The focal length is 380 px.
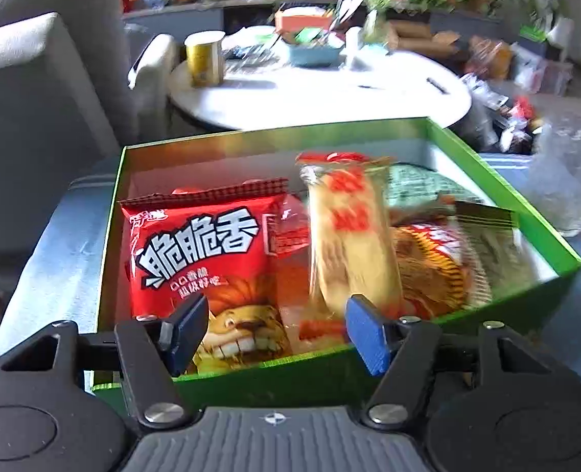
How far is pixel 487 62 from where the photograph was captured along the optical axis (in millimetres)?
2132

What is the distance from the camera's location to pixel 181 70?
2.935ft

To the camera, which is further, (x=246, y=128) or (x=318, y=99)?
(x=318, y=99)

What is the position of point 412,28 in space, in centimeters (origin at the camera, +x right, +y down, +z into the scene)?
(78.5, -129.5, 208.0)

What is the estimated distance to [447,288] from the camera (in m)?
0.20

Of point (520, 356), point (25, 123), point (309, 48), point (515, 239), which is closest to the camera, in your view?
point (520, 356)

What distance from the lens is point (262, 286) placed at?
0.18 metres

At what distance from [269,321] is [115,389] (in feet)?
0.25

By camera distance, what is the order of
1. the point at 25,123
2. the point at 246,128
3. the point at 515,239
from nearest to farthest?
the point at 515,239, the point at 25,123, the point at 246,128

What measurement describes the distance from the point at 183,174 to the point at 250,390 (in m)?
0.20

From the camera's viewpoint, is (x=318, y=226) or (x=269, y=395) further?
(x=318, y=226)

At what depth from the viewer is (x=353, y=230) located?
189 mm

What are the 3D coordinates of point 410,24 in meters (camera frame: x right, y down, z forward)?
(0.782, -1.328, 2.090)

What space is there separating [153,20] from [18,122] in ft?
6.31

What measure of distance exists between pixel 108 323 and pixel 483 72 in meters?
2.69

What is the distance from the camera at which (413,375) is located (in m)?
0.07

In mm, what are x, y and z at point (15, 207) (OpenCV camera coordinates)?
(-449, -41, 508)

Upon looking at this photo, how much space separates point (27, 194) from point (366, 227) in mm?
532

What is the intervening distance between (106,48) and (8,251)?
51.0 centimetres

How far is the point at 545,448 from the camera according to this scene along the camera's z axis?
0.150ft

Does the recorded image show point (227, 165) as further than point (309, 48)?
No

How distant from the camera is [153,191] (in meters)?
0.30

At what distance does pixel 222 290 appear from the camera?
17.6cm
